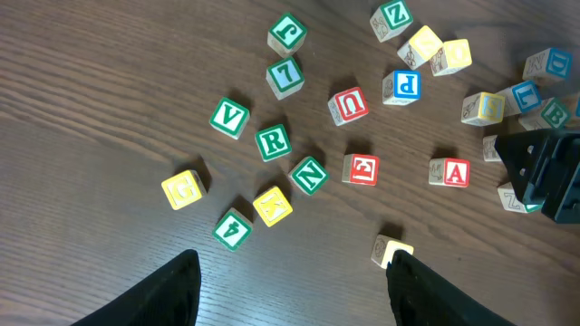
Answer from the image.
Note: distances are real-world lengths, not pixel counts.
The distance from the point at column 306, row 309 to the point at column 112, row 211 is 232 millimetres.
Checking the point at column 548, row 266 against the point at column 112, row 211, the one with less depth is the point at column 112, row 211.
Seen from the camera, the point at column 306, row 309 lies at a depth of 324 millimetres.
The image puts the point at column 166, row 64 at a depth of 317 millimetres.
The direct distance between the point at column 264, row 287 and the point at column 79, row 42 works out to 328 millimetres.
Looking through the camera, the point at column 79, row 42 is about 308 millimetres away.
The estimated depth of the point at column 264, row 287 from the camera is 319 millimetres.
